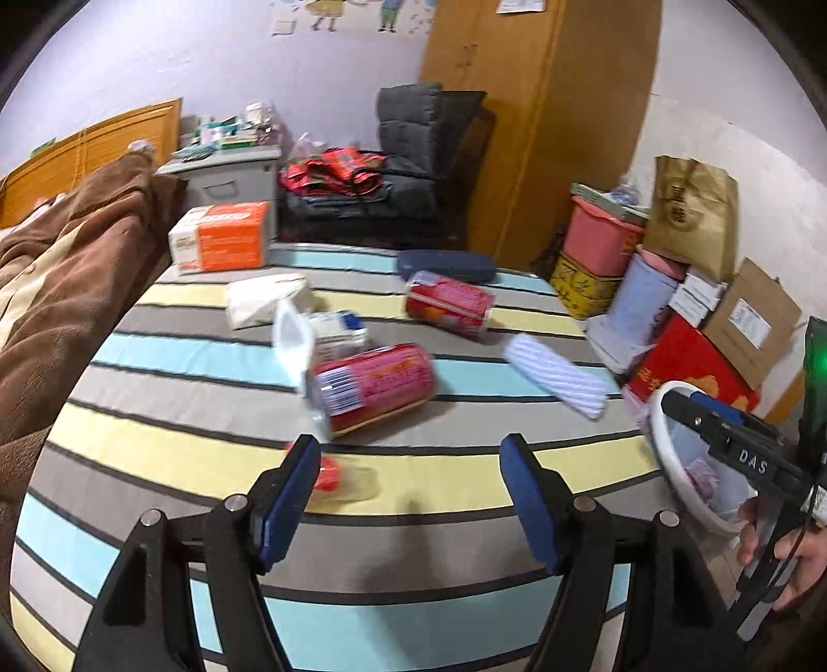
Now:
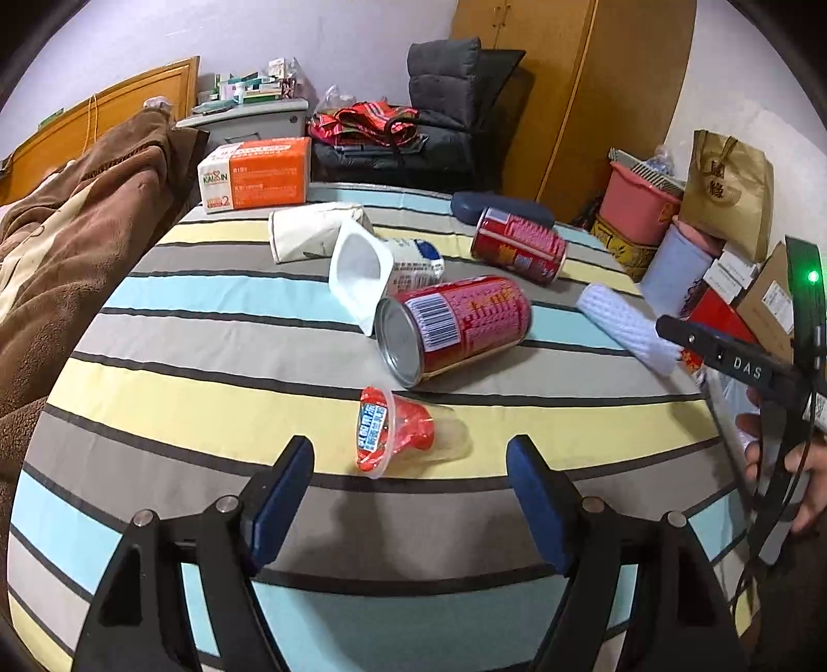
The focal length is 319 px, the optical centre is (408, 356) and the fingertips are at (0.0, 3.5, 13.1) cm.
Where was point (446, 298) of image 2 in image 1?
[353, 369]
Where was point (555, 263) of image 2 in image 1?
[479, 320]
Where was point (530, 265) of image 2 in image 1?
[456, 323]
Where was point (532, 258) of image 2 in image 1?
[457, 316]
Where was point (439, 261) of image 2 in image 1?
[362, 331]
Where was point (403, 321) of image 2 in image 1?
[319, 390]
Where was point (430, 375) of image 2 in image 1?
[343, 432]
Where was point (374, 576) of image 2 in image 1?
[304, 587]
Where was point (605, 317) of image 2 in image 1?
[530, 366]
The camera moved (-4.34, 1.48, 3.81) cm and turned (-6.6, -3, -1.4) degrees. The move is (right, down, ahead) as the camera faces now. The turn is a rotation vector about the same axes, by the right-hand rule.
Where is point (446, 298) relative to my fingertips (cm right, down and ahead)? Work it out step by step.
Same point in image 1: (353, 369)
Lens distortion: small
Without the rotation = (353, 369) rotated by (6.6, 3, 1.4) degrees = (370, 331)
Disparity in x = 370 - 446 = -76 px
Pixels from centre = 370 - 408 = -38 px
Depth = (focal length * move right - pixels from centre * move ahead) / disparity = (319 * (-4.34) - (-38) * 3.81) / (-76) = (-1384.46 - (-144.78)) / (-76) = -1239.68 / (-76) = 16.3 cm
Right of the camera = (x - centre x) * depth / focal length = (446 - 408) * 16.3 / 319 = 1.9 cm
Down from the camera = (y - centre y) * depth / focal length = (298 - 356) * 16.3 / 319 = -3.0 cm
From the fingertips = (right, down, depth) - fingertips = (1.9, -3.0, 16.3) - (0.0, 3.5, 13.1) = (1.9, -6.5, 3.2) cm
Between the fingers? no
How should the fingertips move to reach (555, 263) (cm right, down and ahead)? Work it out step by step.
Same point in image 1: (479, 320)
Lens distortion: too large to triangulate
Depth by eye ~ 24.8 cm
Right of the camera ~ 12.8 cm
Down from the camera ~ -8.1 cm
From the fingertips = (right, down, depth) - fingertips = (12.8, -8.1, 24.8) - (0.0, 3.5, 13.1) = (12.8, -11.6, 11.7) cm
Between the fingers? no
